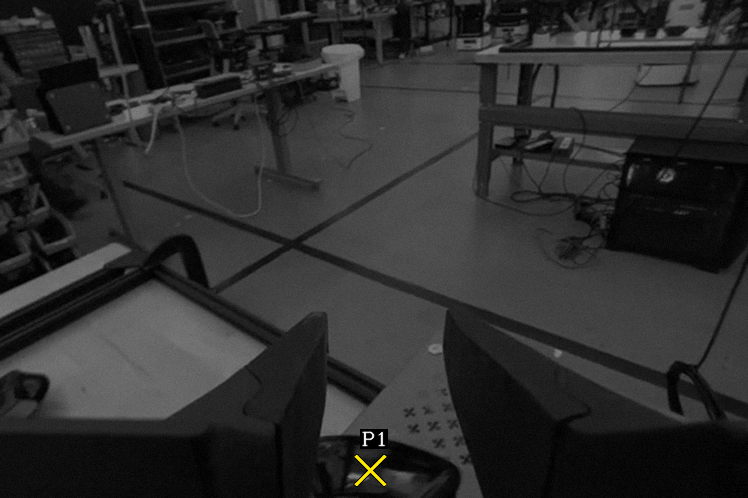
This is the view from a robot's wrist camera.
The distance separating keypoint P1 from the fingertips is 4.9 inches.
